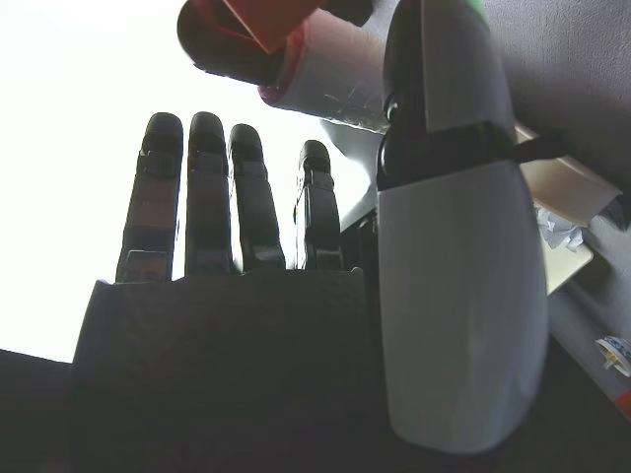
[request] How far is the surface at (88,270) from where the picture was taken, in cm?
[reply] approximately 54.2cm
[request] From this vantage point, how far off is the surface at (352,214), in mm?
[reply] approximately 629mm
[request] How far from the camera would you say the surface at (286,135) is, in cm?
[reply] approximately 48.6cm
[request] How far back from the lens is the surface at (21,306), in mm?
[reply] approximately 550mm
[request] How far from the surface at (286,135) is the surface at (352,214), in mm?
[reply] approximately 213mm
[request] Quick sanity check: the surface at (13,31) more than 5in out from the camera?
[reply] yes
